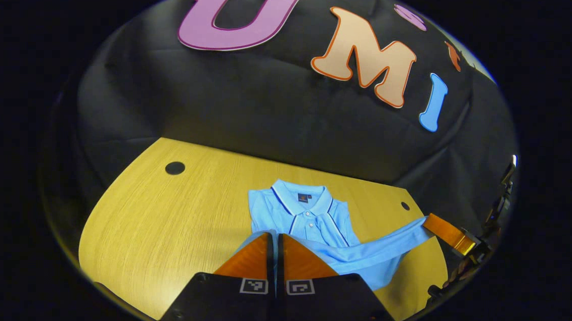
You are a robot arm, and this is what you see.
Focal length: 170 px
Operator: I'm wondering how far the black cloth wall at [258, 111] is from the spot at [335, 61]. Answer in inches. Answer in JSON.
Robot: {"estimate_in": 9.1}
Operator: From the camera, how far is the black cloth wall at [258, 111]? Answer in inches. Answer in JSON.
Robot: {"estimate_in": 14.6}
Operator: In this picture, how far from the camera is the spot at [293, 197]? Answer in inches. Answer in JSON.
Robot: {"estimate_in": 14.3}
